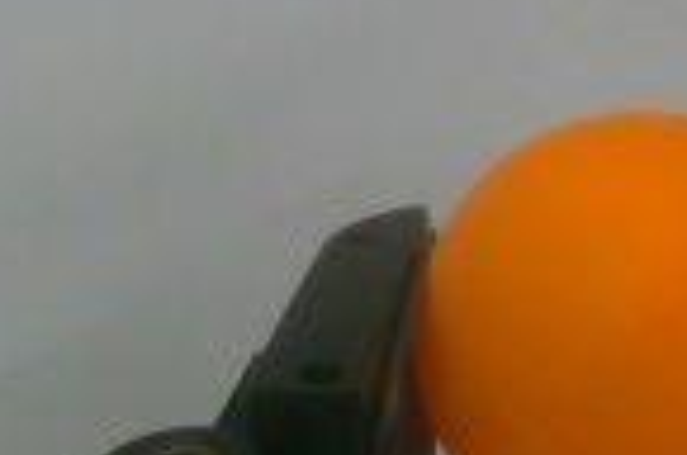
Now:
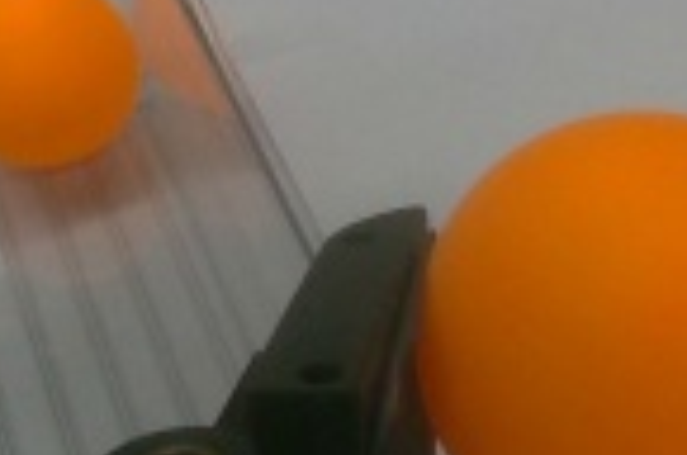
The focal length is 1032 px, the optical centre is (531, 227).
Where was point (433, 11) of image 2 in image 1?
out of view
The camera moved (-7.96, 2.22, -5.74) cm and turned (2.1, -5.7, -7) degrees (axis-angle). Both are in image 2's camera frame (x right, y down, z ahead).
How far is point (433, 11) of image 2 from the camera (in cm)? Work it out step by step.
Match in image 1: out of view, so can't triangulate
Depth by eye ≈ 26.6 cm
